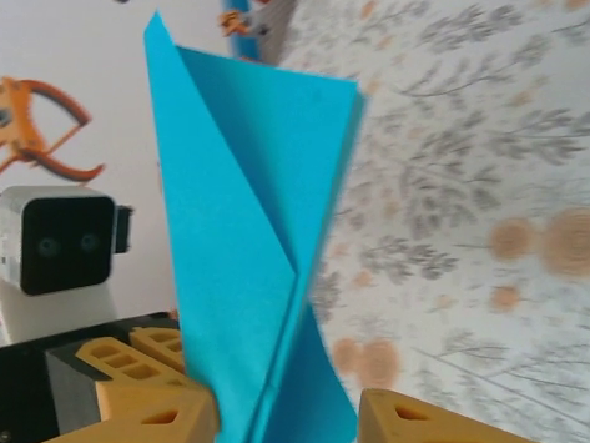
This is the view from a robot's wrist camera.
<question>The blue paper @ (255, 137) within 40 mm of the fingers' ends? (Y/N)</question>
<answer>N</answer>
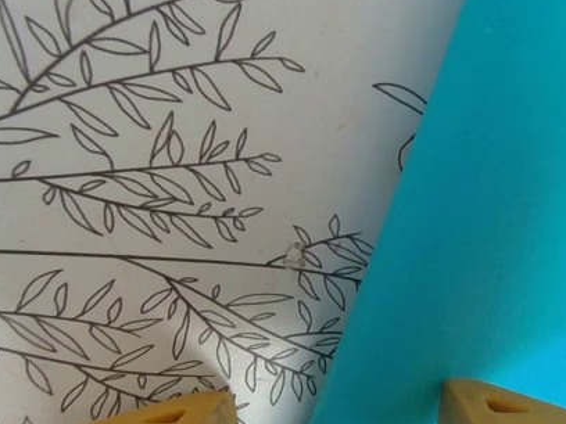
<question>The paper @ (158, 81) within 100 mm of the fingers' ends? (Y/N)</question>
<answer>Y</answer>
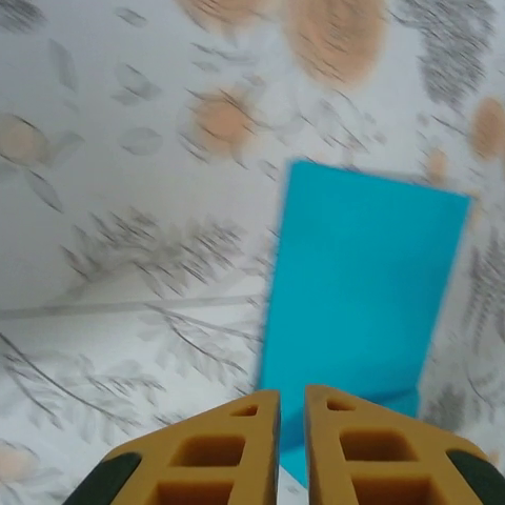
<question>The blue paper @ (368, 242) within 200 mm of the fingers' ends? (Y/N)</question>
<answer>Y</answer>
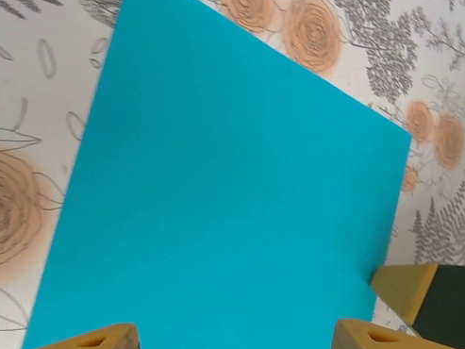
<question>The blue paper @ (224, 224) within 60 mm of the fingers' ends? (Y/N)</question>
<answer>N</answer>
